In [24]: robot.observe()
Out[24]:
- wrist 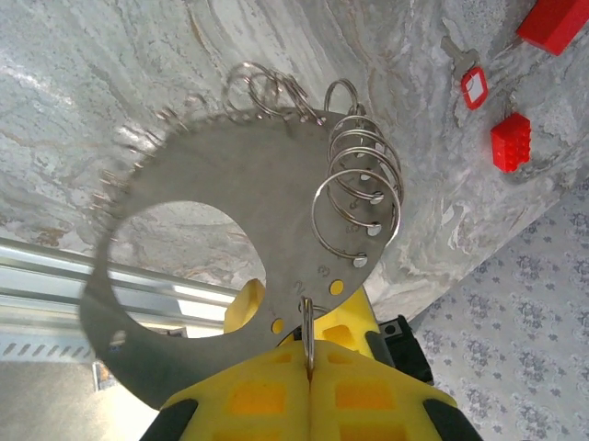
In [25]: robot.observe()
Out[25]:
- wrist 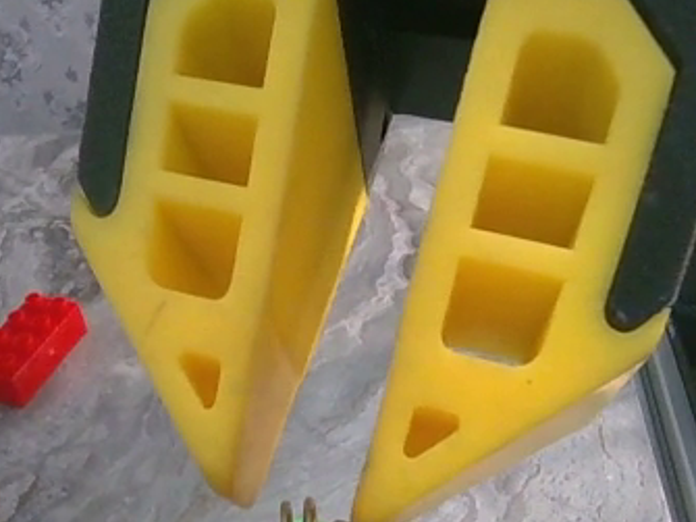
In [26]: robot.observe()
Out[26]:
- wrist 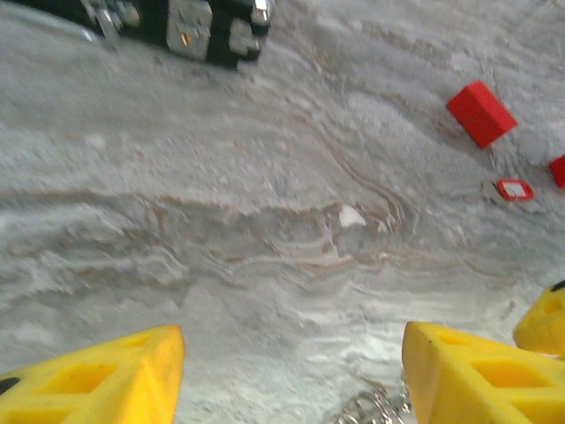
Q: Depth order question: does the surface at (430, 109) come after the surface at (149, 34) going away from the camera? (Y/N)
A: Y.
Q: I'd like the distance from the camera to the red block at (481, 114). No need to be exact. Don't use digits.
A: Thirty-four centimetres.
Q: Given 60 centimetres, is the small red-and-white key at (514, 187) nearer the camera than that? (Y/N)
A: Y.
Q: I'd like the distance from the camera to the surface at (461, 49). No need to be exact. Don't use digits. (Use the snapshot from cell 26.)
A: Forty-two centimetres.
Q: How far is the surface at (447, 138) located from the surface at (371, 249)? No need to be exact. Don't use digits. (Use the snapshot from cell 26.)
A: Sixteen centimetres.
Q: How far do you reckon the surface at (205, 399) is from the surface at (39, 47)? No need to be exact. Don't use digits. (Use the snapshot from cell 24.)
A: Twenty centimetres.
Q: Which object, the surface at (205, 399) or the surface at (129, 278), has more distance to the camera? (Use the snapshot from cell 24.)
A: The surface at (129, 278).
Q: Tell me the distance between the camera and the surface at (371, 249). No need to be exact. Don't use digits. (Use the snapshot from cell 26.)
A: Twenty-five centimetres.
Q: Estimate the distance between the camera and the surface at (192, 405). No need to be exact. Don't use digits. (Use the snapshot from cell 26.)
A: Eighteen centimetres.
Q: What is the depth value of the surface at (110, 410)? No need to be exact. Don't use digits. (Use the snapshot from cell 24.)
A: Forty-four centimetres.
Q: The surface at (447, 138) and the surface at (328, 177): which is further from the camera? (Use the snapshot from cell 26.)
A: The surface at (447, 138).
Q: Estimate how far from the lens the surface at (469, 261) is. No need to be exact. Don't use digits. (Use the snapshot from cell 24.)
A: Sixty centimetres.
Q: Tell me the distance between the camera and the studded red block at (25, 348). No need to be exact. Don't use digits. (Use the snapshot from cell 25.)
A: Thirty-nine centimetres.
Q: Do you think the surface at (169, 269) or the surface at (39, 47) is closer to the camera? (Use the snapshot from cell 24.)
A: The surface at (39, 47).
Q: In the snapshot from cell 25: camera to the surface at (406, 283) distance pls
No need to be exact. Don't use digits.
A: Forty-six centimetres.
